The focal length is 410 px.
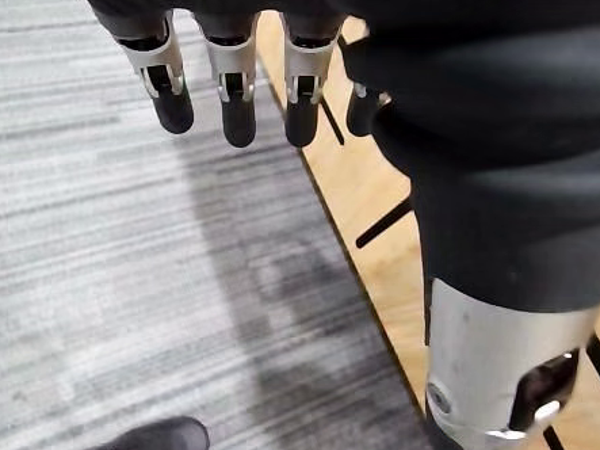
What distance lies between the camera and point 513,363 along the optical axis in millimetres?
69

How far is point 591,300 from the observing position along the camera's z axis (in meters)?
0.062

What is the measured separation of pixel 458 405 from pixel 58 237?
566 millimetres

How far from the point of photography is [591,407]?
223 mm

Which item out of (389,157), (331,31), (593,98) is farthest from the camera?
(331,31)

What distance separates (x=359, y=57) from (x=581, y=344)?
60mm

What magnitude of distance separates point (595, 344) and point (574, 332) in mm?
188

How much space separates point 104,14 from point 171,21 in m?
0.025

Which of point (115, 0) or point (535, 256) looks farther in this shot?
point (115, 0)

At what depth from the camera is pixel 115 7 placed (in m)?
0.089

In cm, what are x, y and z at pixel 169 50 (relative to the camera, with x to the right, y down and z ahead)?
(-4.1, -5.4, 12.8)

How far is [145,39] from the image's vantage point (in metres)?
0.110

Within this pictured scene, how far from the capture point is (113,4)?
0.290 ft

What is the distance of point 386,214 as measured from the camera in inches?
16.12

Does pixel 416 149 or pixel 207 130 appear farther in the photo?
pixel 207 130

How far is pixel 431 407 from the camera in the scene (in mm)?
84

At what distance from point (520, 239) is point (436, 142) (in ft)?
0.057

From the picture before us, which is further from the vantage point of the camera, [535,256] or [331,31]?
[331,31]

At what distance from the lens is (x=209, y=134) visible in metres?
0.638

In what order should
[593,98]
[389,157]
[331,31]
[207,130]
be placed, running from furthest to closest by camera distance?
[207,130] → [331,31] → [389,157] → [593,98]

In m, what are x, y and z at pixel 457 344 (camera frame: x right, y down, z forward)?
(0.027, 0.021, 0.072)

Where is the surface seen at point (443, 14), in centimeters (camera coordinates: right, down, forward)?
(1.7, -2.5, 5.1)

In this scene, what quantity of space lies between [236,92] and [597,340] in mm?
213
